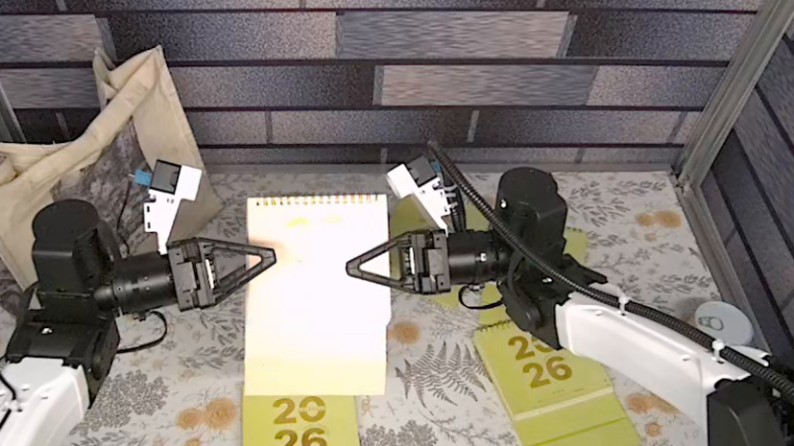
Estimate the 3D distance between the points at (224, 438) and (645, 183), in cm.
83.9
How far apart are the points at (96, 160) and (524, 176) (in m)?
0.547
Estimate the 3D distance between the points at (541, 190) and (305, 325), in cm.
27.7
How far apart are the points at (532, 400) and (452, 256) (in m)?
0.341
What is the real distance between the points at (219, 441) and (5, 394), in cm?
42.2
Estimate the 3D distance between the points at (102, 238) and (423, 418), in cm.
52.2
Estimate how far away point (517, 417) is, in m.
0.931
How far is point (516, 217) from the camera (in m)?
0.683
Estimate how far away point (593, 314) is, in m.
0.621
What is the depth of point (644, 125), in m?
1.215
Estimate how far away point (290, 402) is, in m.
0.931
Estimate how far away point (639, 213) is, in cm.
118.5
